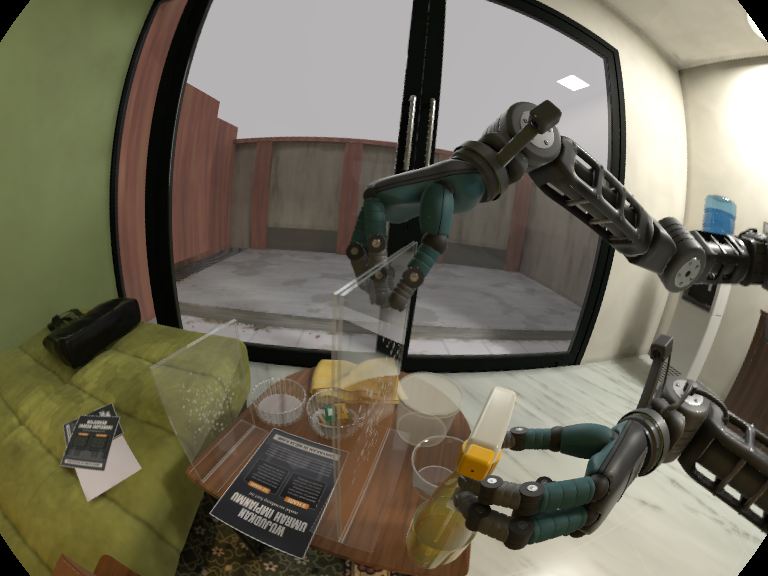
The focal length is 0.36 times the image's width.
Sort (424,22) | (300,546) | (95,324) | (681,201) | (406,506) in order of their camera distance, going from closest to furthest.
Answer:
(300,546) < (406,506) < (95,324) < (424,22) < (681,201)

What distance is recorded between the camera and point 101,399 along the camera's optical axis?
0.392 meters

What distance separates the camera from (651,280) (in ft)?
4.590

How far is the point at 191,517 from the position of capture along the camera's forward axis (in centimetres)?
34.7

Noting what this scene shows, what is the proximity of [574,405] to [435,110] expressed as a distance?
1.602m

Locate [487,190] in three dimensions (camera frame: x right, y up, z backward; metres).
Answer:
(0.095, 0.090, -0.230)

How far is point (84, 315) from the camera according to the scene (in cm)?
57.3

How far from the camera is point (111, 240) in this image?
1.004m

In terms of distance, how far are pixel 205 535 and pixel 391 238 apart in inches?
50.28

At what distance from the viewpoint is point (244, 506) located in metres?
0.253

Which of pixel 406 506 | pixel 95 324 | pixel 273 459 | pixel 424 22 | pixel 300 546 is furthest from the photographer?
pixel 424 22

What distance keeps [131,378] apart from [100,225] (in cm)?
112.4

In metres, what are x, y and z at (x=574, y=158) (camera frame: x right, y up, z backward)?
(0.206, 0.140, -0.224)

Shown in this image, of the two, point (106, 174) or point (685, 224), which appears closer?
point (106, 174)

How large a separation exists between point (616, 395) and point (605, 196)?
165.7cm

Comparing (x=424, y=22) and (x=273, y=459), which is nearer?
(x=273, y=459)

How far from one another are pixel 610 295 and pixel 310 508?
1.956m

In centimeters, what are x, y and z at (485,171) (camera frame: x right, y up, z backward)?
(9.0, 10.3, -21.8)

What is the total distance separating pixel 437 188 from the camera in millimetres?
210

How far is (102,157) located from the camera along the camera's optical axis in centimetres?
79.2

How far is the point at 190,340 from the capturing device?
2.437ft

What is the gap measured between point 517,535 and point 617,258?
6.220 ft

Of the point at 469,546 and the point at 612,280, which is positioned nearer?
the point at 469,546
